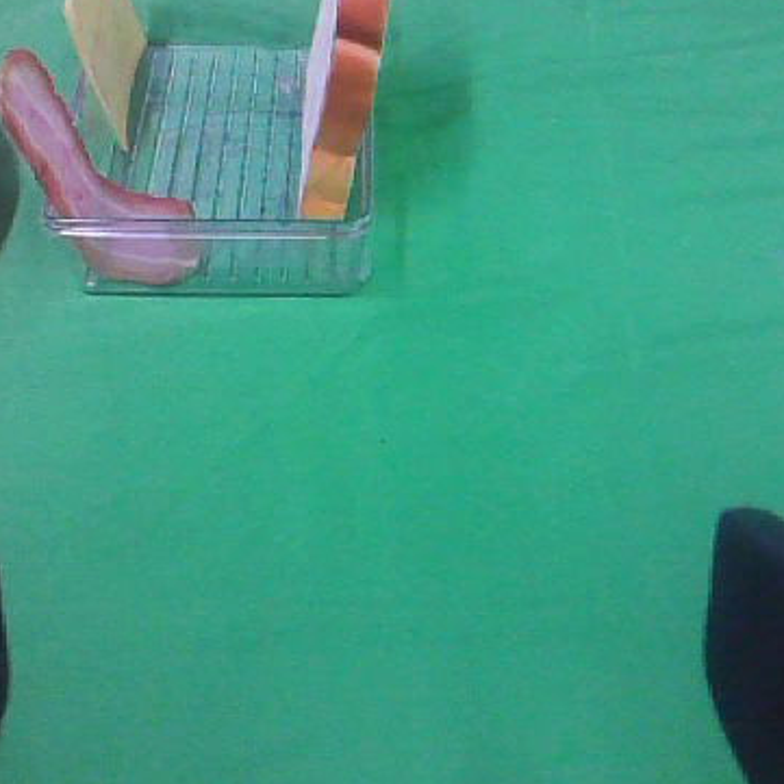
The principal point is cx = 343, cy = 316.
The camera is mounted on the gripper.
Q: Where is the bacon strip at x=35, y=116 located with respect to the camera? Answer as x, y, z in centimeters, with axes x forward, y right, z down.
A: (42.6, -12.0, -7.8)
